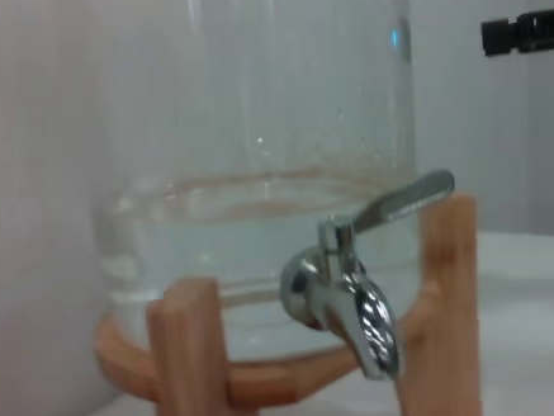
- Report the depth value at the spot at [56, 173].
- 19 inches.
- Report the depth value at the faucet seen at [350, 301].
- 11 inches.
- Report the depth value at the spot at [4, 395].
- 18 inches.
